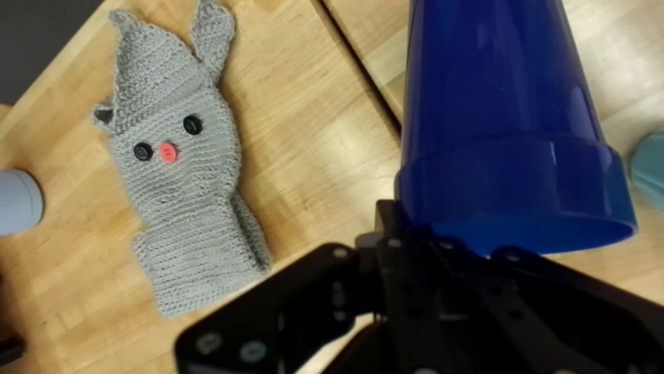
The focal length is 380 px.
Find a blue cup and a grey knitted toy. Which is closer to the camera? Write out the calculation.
Blue cup: at (510, 178), depth ~ 11.5 cm
Grey knitted toy: at (164, 117), depth ~ 35.4 cm
Comparison: 11.5 < 35.4
Closer: blue cup
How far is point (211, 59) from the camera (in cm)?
32.4
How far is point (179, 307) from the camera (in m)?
0.38
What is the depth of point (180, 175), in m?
0.36
